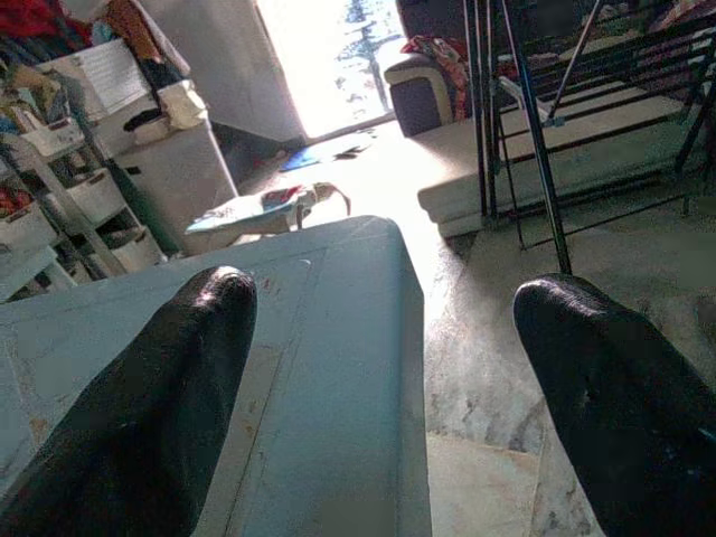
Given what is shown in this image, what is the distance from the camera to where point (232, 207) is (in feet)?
4.916

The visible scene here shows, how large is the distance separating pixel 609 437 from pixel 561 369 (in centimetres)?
1.8

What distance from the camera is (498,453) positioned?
2.767 feet

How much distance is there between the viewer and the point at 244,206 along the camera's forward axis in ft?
4.828

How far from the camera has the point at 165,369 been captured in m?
0.063

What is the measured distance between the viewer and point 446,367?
1052 millimetres

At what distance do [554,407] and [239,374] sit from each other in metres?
0.065

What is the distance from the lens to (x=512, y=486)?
2.579ft

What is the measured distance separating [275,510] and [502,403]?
34.89 inches

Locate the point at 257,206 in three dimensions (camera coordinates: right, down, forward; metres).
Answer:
(-0.329, -0.196, 1.430)

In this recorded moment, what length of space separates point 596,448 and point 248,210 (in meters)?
1.407

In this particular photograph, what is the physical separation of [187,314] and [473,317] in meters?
1.144

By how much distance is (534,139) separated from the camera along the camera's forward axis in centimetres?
73.1

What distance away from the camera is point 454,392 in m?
0.987

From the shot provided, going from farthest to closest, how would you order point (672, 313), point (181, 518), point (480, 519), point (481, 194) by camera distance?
point (481, 194), point (672, 313), point (480, 519), point (181, 518)

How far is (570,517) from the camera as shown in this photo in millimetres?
721

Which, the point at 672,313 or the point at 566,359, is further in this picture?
the point at 672,313

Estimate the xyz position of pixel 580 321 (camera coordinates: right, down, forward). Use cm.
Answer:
(3.7, 0.9, 7.7)

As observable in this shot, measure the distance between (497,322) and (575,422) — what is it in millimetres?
1090

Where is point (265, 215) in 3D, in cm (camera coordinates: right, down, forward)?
(-28.7, -15.8, 135.0)

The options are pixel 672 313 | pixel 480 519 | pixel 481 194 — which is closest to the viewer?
pixel 480 519

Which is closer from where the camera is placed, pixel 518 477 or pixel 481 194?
pixel 518 477
